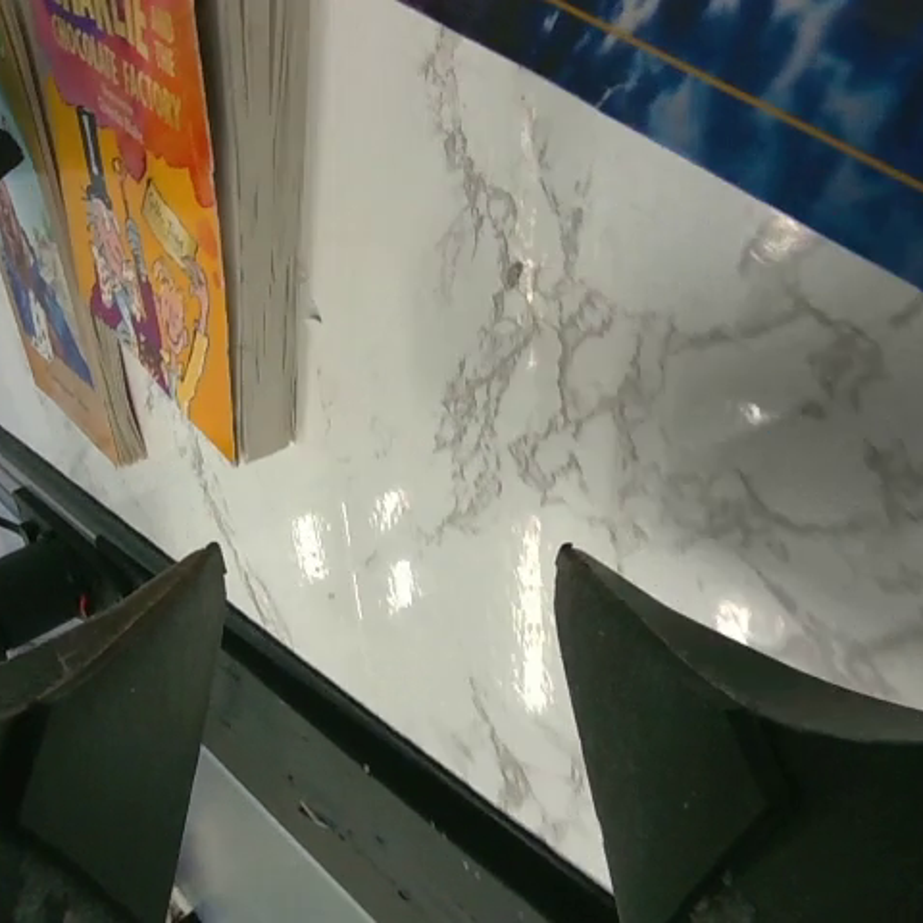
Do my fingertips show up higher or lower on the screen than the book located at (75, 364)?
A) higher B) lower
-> B) lower
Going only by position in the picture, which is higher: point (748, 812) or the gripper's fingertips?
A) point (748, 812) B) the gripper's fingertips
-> B) the gripper's fingertips
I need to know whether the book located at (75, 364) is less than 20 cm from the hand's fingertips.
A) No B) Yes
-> A) No
